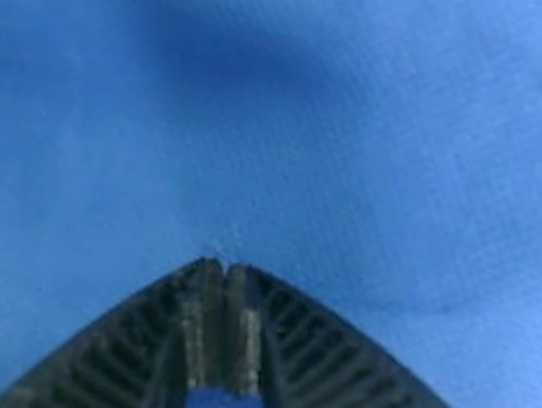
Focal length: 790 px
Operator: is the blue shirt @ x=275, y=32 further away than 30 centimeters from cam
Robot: nope
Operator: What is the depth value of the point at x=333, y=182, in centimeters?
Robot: Roughly 14 centimeters from the viewpoint.
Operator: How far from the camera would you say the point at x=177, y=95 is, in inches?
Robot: Somewhere near 6 inches.
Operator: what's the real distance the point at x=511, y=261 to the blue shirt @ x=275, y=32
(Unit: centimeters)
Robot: Looks like 6 centimeters.
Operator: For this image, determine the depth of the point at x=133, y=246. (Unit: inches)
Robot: Around 6 inches.
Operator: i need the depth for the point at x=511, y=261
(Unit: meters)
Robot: The point at x=511, y=261 sits about 0.13 meters away.
